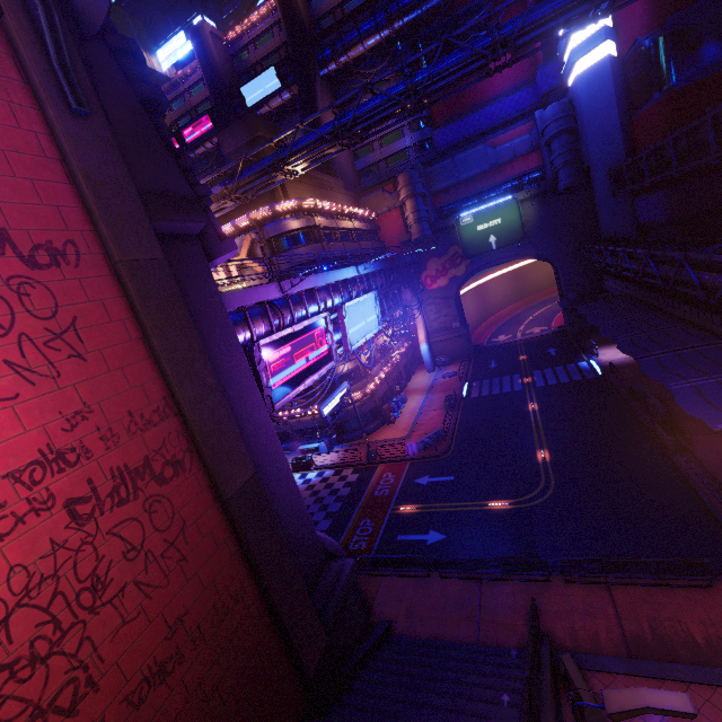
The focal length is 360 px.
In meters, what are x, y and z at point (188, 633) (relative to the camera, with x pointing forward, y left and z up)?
(7.99, 3.81, -6.03)

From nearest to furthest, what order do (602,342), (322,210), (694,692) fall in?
1. (694,692)
2. (322,210)
3. (602,342)

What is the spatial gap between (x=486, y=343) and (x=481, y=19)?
41.4 metres

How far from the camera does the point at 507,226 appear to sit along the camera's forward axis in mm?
44031

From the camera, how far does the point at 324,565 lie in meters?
14.2

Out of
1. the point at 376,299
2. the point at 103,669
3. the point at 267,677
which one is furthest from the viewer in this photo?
the point at 376,299

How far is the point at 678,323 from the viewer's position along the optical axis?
76.6 ft

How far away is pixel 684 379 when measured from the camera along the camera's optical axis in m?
16.7

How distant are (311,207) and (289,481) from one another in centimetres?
2730

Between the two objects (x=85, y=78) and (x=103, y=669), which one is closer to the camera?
(x=103, y=669)

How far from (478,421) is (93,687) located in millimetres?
29860

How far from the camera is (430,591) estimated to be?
667 inches

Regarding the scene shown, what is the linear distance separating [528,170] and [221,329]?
1817 inches

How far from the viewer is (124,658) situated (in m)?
6.80

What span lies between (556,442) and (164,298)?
25.8 m

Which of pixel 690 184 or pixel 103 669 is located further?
pixel 690 184

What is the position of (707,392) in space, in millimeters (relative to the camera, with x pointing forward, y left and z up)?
(15172, -14579, -1304)

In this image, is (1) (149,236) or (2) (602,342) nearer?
(1) (149,236)

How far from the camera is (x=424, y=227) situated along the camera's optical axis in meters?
44.4

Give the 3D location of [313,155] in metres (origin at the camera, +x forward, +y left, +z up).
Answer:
(26.20, 3.48, 14.94)

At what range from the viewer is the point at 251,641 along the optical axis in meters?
9.39

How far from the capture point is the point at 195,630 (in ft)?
26.7

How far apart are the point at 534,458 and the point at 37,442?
25.6m
